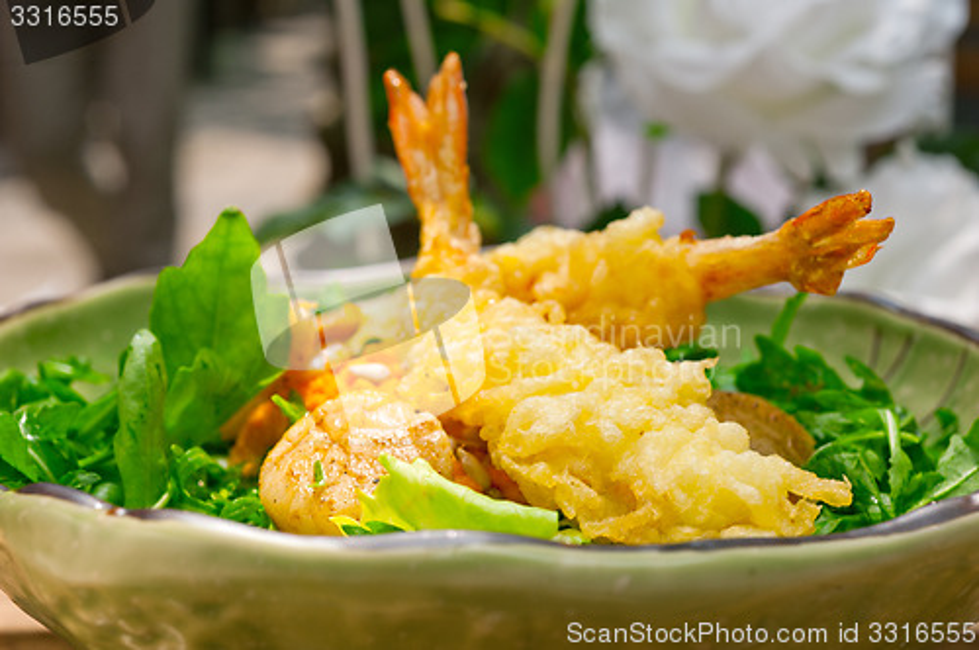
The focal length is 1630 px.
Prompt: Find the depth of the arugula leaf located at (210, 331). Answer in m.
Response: 0.349m.

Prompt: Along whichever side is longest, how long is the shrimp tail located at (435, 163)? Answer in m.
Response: 0.048m.

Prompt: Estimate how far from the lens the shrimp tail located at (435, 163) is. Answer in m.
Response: 0.379m.

